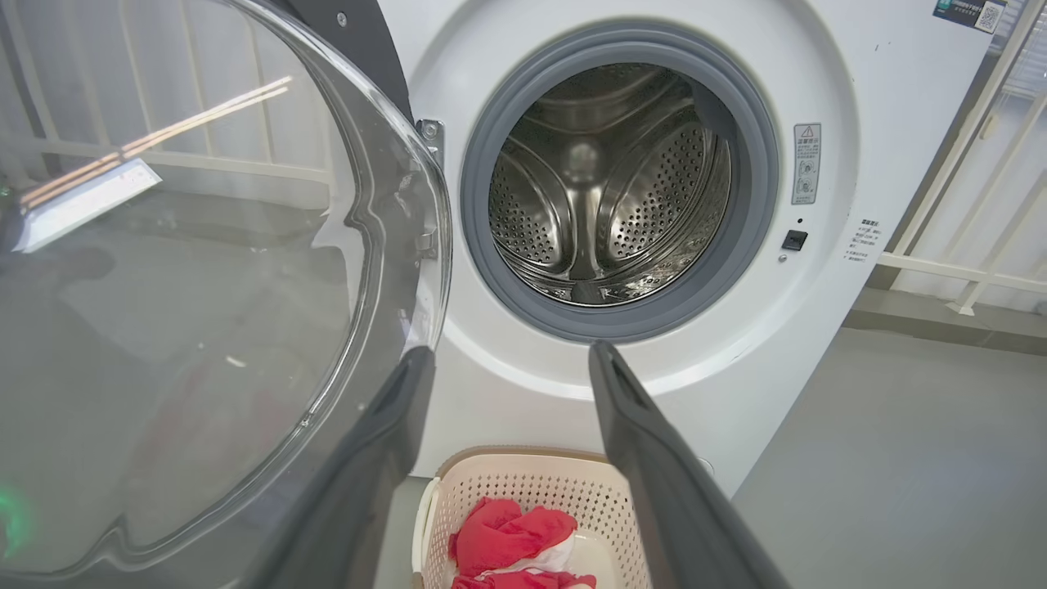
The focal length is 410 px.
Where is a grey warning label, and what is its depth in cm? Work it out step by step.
Location: (805, 132)
Opposite edges: (805, 203), (808, 123)
Apparent span = √((808 − 805)² + (203 − 123)²) = 80 px
Real span ≈ 7.8 cm
Depth = focal length × real span / apparent span = 410 × 7.8 / 80 = 40.0 cm
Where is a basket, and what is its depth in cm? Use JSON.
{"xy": [568, 481], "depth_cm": 54.8}
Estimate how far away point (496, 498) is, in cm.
55.0
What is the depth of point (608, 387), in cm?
8.5
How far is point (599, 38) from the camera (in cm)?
33.5
